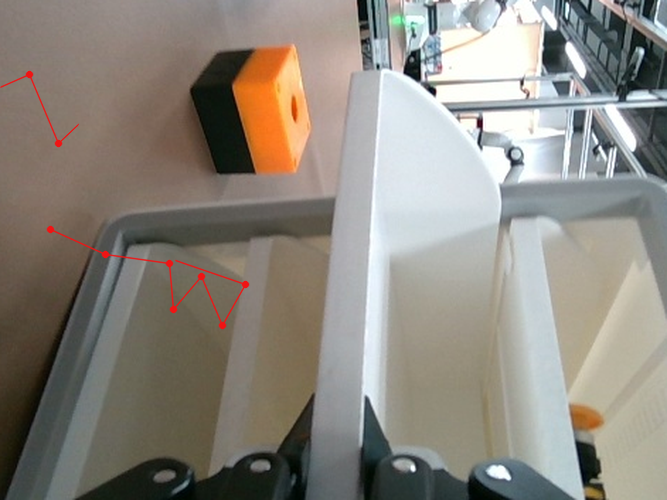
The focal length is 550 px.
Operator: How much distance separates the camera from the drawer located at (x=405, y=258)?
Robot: 27.0 centimetres.
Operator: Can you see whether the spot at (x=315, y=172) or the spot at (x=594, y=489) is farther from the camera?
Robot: The spot at (x=315, y=172).
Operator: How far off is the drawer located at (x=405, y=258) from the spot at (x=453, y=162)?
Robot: 5.8 centimetres.
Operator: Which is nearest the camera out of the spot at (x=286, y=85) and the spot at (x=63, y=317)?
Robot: The spot at (x=63, y=317).
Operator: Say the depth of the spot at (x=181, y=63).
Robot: 38.8 centimetres.
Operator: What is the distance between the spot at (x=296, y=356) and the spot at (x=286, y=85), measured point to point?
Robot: 21.9 centimetres.
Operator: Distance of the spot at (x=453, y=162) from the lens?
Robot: 23.4 centimetres.
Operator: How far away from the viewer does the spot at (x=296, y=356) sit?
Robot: 29.3 centimetres.
